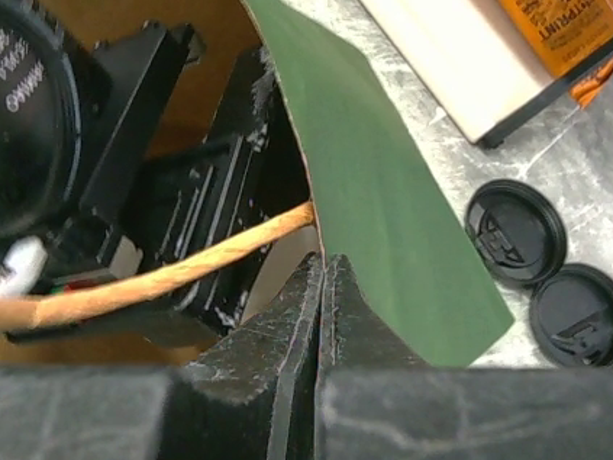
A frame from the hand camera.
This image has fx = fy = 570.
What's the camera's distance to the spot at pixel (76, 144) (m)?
0.137 m
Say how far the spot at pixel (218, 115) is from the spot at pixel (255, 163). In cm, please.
3.0 cm
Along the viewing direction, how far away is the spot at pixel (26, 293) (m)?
0.129 m
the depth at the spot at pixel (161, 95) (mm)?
156 mm
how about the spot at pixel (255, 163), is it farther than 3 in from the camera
Yes
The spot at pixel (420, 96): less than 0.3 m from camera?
No
